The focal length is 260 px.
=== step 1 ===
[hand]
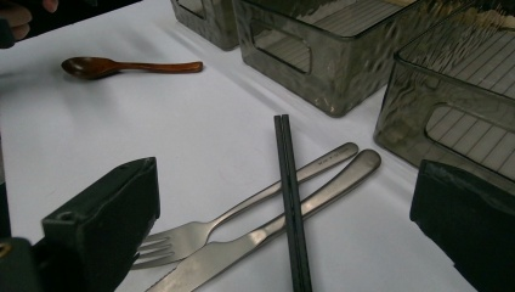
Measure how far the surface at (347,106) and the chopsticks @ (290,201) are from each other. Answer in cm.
Roughly 10.7 cm.
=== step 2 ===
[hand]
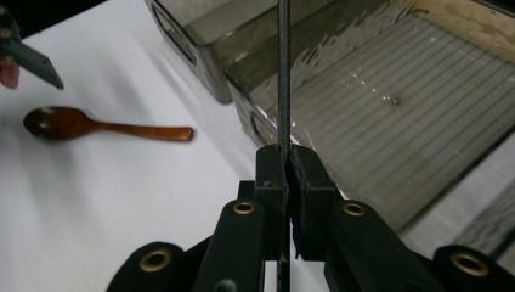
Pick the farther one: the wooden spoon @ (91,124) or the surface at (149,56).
The surface at (149,56).
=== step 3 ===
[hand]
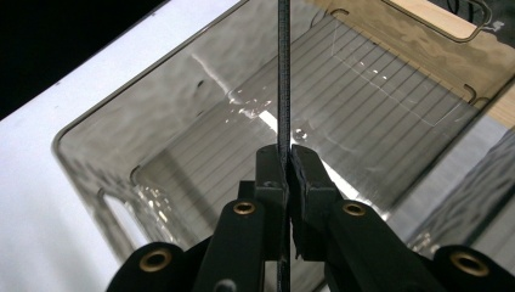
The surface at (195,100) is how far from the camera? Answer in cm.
Roughly 21.8 cm.
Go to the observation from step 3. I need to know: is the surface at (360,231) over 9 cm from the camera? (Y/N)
N.
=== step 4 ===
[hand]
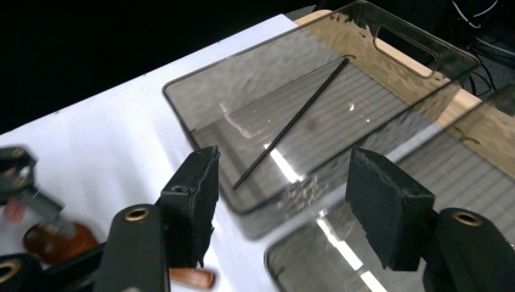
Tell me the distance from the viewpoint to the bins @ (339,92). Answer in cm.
Roughly 33.4 cm.
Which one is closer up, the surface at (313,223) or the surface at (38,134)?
The surface at (313,223).
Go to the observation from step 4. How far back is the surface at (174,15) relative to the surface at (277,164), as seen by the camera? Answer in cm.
Roughly 18.7 cm.
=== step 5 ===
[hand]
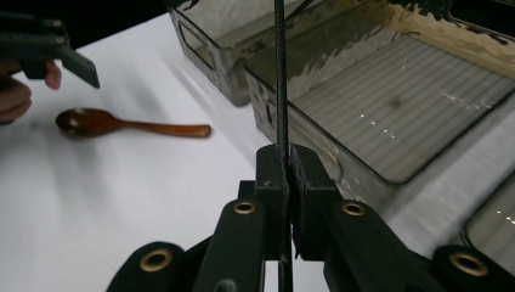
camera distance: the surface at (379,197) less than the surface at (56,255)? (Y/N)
Y.
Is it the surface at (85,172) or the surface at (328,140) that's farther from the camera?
The surface at (85,172).
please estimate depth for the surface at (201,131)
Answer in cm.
Roughly 27.4 cm.
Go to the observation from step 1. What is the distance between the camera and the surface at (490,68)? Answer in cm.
Roughly 25.9 cm.
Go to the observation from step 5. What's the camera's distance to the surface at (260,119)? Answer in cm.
Roughly 25.3 cm.
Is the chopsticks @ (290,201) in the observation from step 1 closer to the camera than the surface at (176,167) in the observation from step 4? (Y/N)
Y.
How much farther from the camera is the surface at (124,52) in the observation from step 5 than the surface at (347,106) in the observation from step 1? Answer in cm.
17.6 cm.
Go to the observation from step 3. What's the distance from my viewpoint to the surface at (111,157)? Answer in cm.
Roughly 19.4 cm.
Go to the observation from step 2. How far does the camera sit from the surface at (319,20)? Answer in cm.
Roughly 22.4 cm.
